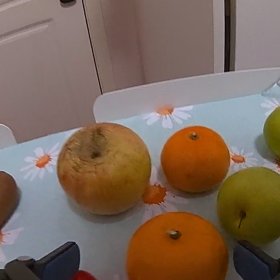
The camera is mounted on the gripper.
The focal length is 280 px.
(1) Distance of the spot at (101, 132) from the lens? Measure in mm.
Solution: Maybe 207mm.
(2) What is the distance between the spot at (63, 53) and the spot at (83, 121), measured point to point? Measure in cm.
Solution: About 35.0cm.
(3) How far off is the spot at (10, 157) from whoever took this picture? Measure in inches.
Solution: Estimated at 12.0in.
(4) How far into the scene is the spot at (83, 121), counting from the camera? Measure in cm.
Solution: 131.2cm.
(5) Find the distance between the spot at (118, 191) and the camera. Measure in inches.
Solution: The depth is 7.4in.
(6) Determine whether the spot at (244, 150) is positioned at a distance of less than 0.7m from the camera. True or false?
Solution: true
